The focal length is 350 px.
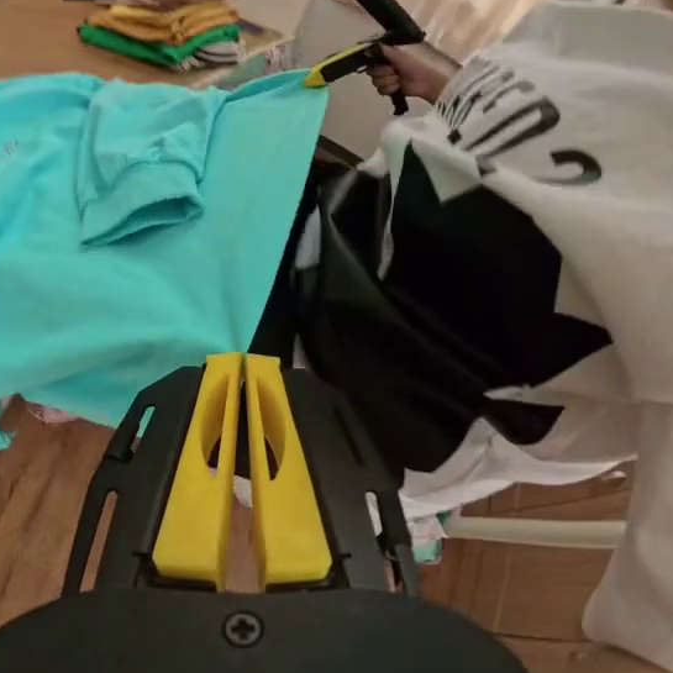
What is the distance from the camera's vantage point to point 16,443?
580 mm

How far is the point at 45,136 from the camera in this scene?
30.3 centimetres

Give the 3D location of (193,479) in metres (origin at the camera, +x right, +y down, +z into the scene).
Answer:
(-0.032, 0.033, 0.070)

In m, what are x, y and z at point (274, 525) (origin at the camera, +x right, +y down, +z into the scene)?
(-0.012, 0.040, 0.066)

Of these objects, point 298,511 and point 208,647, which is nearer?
point 208,647

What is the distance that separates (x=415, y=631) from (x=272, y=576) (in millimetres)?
29

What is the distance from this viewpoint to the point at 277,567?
2.27 inches

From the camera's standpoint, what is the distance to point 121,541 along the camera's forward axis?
5.2 cm

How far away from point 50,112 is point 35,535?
0.907m

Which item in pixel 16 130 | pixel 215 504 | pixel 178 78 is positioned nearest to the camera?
pixel 215 504

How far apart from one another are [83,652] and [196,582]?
0.087 feet

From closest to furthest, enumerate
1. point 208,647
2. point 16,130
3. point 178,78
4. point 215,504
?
1. point 208,647
2. point 215,504
3. point 16,130
4. point 178,78

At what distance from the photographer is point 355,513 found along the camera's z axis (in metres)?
0.071

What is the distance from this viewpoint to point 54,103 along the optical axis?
0.335 metres

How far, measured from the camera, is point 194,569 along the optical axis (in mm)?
53

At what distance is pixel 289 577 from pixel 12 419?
98.4 cm

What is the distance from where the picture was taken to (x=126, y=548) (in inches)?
2.02

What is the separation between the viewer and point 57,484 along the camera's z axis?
0.615m

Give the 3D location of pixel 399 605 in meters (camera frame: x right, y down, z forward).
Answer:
(0.014, 0.046, 0.049)

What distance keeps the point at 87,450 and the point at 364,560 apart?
943 millimetres

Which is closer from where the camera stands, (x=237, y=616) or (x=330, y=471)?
(x=237, y=616)

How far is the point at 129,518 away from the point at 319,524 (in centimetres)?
4.1

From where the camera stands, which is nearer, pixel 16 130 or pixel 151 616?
pixel 151 616
